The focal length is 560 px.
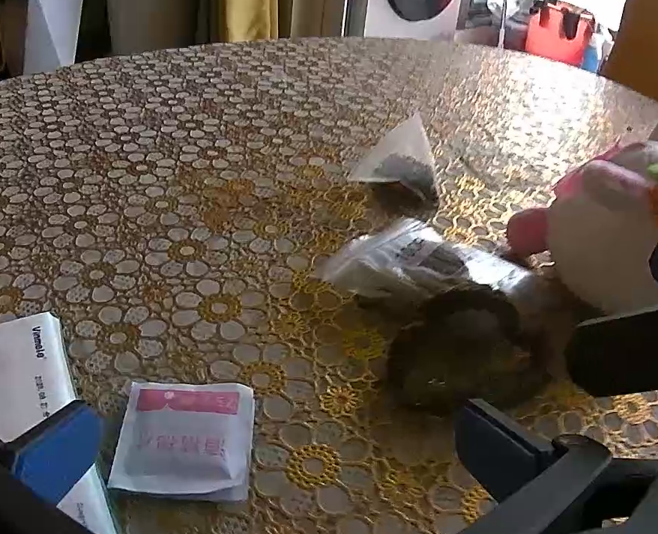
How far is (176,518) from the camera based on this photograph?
170mm

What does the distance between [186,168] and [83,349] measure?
0.509ft

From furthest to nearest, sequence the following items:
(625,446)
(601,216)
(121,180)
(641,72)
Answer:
1. (641,72)
2. (121,180)
3. (601,216)
4. (625,446)

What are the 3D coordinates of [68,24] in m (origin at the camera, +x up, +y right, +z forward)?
(0.723, -0.753, 1.413)

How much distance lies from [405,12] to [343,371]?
6.262 ft

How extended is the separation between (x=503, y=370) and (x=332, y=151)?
0.208 m

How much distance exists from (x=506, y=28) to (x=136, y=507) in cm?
268.0

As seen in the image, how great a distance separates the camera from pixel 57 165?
33.2 cm

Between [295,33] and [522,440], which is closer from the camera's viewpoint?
[522,440]

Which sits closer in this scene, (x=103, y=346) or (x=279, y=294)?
(x=103, y=346)

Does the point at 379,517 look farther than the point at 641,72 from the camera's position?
No

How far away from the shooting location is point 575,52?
215.3 centimetres

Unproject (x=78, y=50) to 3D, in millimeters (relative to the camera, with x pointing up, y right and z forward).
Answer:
(705, -795, 1582)

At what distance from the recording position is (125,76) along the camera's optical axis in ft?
1.479

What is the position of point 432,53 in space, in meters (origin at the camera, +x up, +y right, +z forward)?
(0.236, 0.118, 0.586)

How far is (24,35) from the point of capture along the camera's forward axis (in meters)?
1.297

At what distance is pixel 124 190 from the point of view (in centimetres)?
31.6

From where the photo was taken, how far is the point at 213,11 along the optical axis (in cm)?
147.0

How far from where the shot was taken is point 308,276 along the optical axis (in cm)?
27.5

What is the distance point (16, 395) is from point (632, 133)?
0.561 meters

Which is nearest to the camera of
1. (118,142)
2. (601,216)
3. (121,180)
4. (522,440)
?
(522,440)

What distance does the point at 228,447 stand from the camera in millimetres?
188

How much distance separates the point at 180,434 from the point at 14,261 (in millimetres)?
144
